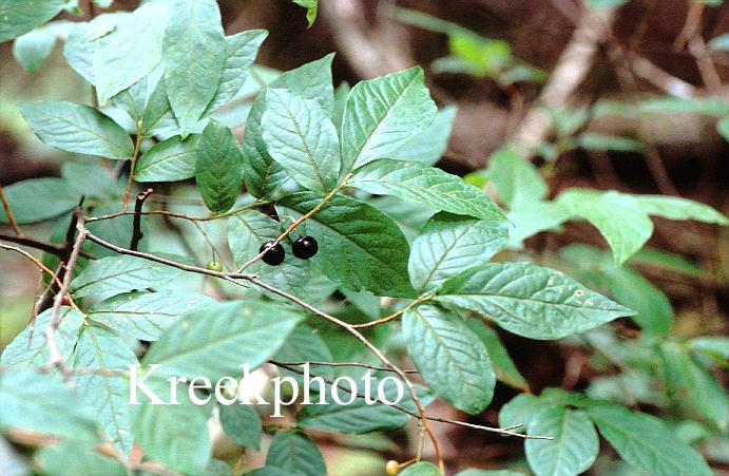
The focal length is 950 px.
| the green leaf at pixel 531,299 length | 6.9 cm. |
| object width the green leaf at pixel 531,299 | 2.5 cm. |
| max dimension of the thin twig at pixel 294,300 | 15.6 cm. |
